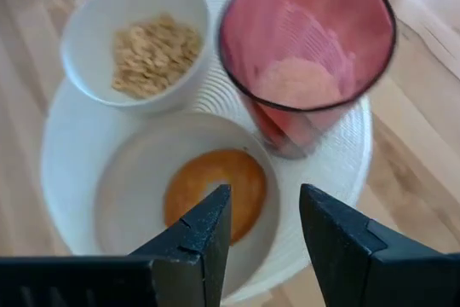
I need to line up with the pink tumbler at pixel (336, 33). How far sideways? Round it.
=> right 2in
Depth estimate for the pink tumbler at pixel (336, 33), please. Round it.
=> approximately 7in
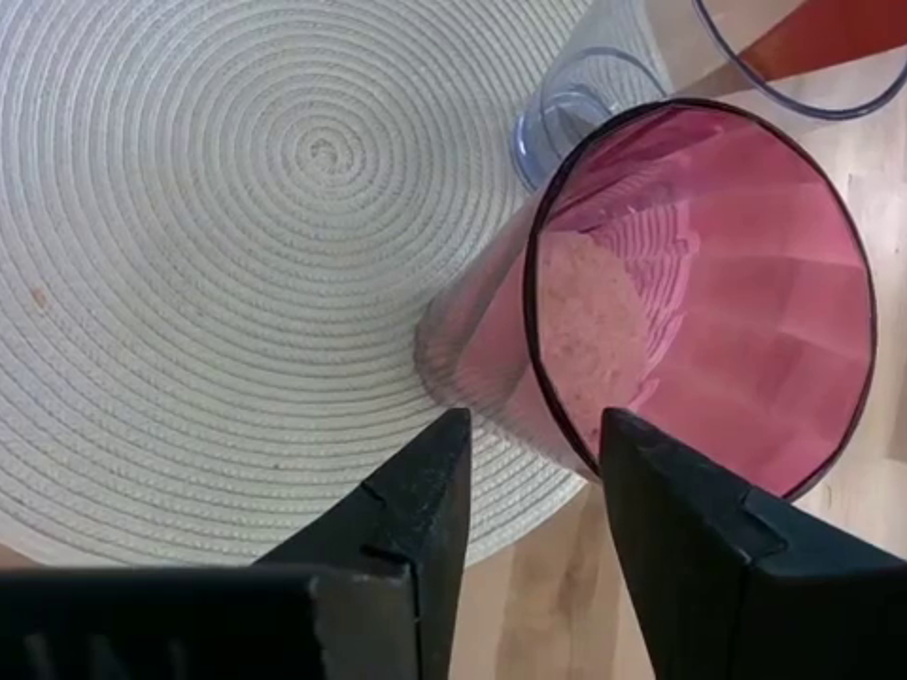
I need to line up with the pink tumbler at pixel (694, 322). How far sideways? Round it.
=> right 2in
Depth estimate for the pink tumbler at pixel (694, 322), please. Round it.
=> approximately 7in
